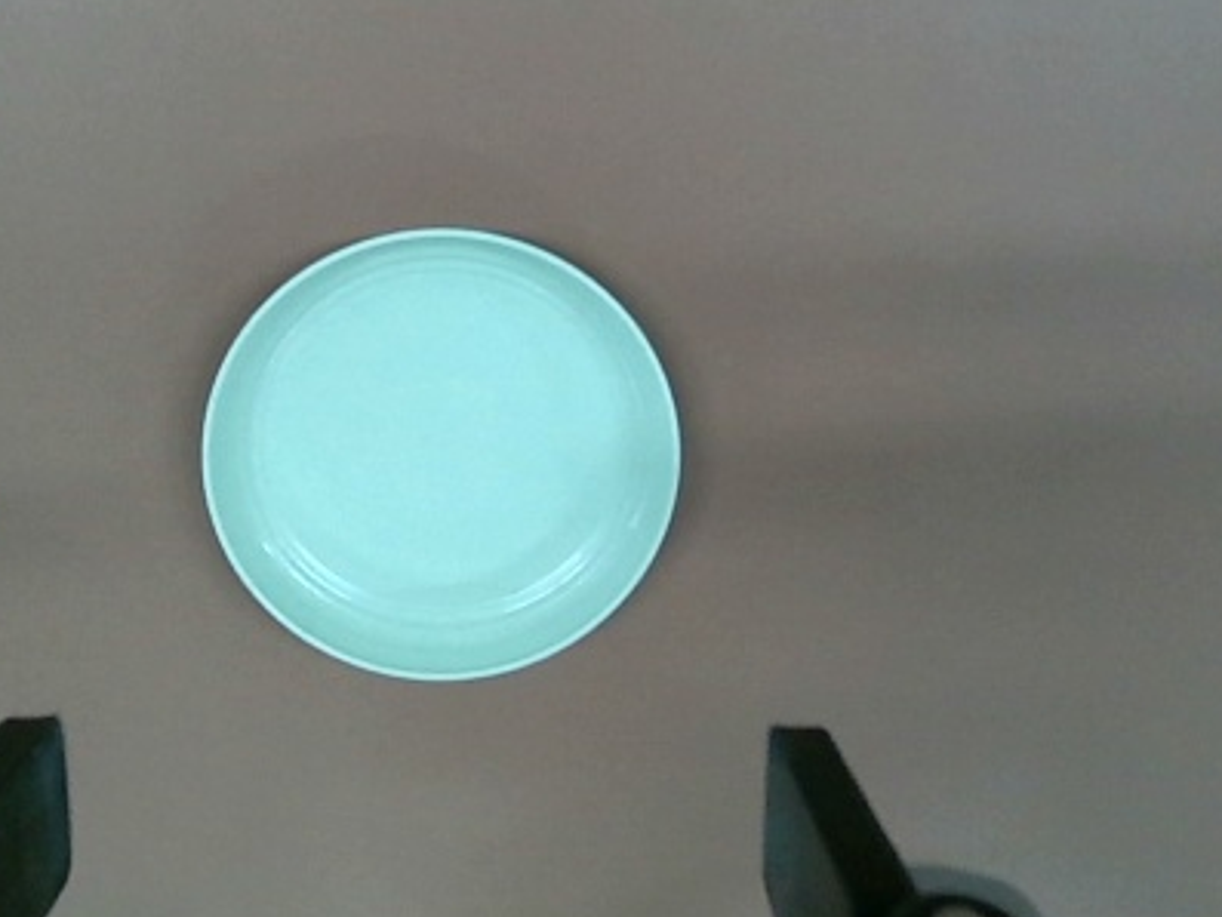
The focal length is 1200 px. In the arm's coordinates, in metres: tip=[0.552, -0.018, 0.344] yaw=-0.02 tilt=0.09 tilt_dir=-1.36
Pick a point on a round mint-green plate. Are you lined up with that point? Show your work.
Round mint-green plate: pixel (441, 420)
Where the gripper would land: (453, 294)
Error right in the picture ≈ -0.007 m
Error up in the picture ≈ -0.055 m
Picture right, in the arm's axes = (cos(yaw), sin(yaw)) = (cos(-0.02), sin(-0.02)) = (1.000, -0.020)
Picture up, in the arm's axes = (-sin(yaw), cos(yaw)) = (0.020, 1.000)
Move = error right × picture right + error up × picture up = -0.007 × (1.000, -0.020) + (-0.055) × (0.020, 1.000) = (-0.008, -0.055) m
Target = tip + move = (0.552, -0.018) + (-0.008, -0.055) = (0.544, -0.073) m
Distance to move = √((-0.008)² + (-0.055)²) = 0.056 m
Lined up (within 0.02 m)? 0.056 ≥ 0.02, so no
